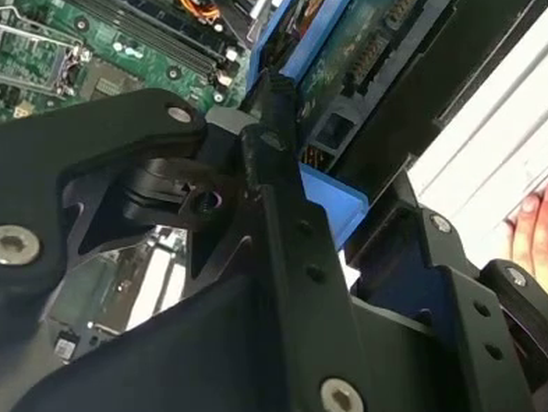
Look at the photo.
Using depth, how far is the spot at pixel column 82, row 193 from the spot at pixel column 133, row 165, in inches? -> About 0.4 in.
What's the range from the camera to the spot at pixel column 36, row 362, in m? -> About 0.071 m.
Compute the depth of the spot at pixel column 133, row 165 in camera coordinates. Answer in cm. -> About 10.2 cm.
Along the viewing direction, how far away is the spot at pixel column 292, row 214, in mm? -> About 95 mm.
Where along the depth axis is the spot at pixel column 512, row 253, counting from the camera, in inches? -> About 19.9 in.
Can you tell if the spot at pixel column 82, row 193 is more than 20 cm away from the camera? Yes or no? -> No.
